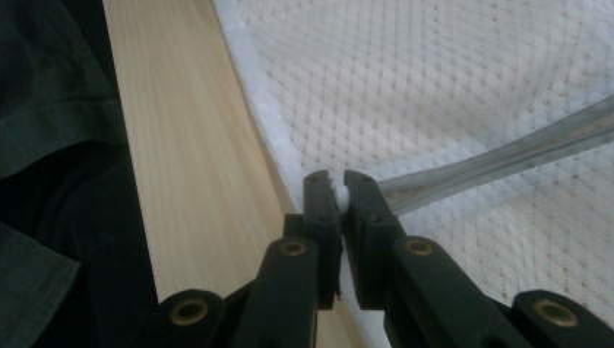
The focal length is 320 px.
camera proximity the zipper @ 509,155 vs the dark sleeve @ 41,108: zipper
